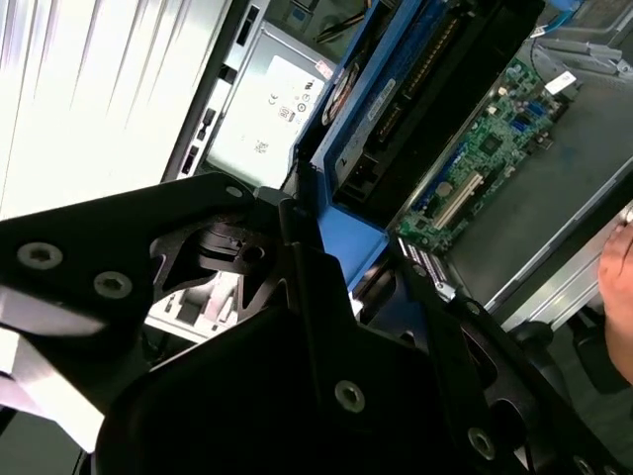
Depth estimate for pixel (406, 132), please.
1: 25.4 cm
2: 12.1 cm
2: 12.1 cm
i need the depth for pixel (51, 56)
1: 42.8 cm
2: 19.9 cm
1: 42.8 cm
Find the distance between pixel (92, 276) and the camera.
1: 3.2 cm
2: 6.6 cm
2: 6.6 cm
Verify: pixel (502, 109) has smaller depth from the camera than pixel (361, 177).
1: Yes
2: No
2: No
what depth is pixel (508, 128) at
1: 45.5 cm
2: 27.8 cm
1: 45.5 cm
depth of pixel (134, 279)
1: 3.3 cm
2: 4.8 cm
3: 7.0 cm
3: 7.0 cm
